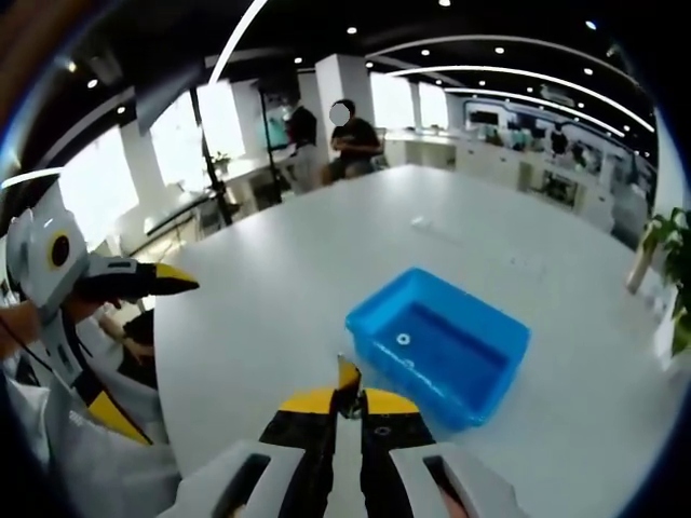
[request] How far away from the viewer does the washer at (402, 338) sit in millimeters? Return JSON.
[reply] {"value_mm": 263}
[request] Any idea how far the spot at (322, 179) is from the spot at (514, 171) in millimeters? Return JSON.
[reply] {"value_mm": 1920}
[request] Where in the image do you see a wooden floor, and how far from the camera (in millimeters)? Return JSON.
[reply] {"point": null, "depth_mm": null}
